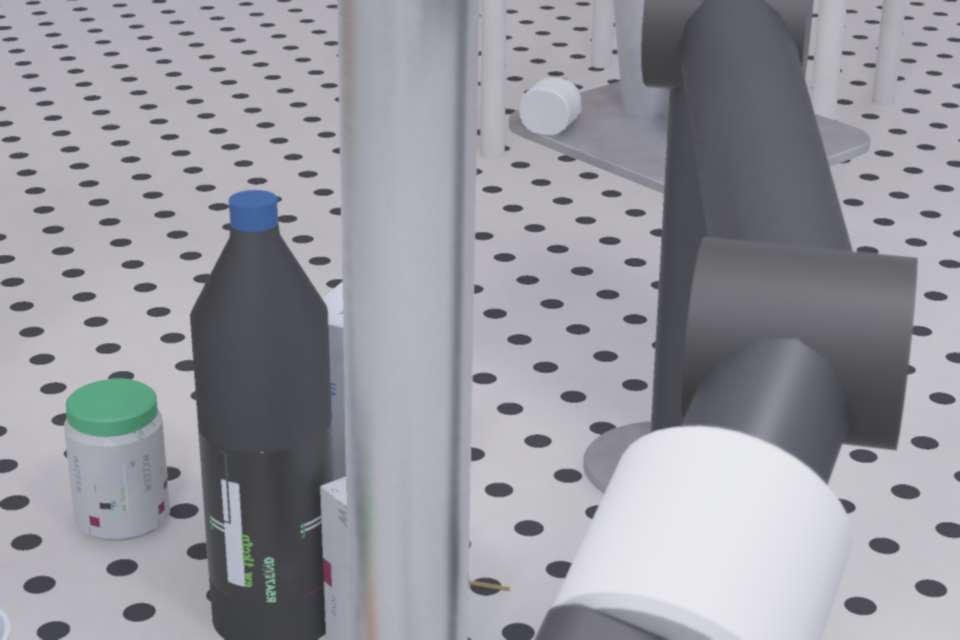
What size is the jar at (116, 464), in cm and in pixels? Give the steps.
Physical size ≈ 12.0 cm
Opposite edges: (109, 379), (123, 540)
Apparent size = √((123 - 109)² + (540 - 379)²) = 162 px
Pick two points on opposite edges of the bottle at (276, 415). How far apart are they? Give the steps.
Physical size ≈ 8.6 cm
Opposite edges: (197, 418), (331, 413)
Apparent size = √((331 - 197)² + (418 - 413)²) = 134 px
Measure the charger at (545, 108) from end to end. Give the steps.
Physical size ≈ 4.6 cm
Opposite edges: (526, 127), (573, 84)
Apparent size = √((573 - 526)² + (127 - 84)²) = 64 px
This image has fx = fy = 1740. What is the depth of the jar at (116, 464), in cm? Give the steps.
Distance from the camera = focal length × physical size / apparent size = 1740 × 12.0 / 162 = 128.9 cm
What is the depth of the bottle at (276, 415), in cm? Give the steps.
Distance from the camera = focal length × physical size / apparent size = 1740 × 8.6 / 134 = 111.7 cm
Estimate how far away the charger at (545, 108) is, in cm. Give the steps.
Distance from the camera = focal length × physical size / apparent size = 1740 × 4.6 / 64 = 125.1 cm
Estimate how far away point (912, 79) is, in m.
2.30
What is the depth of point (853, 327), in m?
0.54
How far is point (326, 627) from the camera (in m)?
1.18
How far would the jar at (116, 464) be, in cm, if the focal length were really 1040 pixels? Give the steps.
Distance from the camera = focal length × physical size / apparent size = 1040 × 12.0 / 162 = 77.0 cm
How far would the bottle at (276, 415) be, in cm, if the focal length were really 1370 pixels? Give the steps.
Distance from the camera = focal length × physical size / apparent size = 1370 × 8.6 / 134 = 87.9 cm
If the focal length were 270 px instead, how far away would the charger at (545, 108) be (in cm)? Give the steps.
Distance from the camera = focal length × physical size / apparent size = 270 × 4.6 / 64 = 19.4 cm
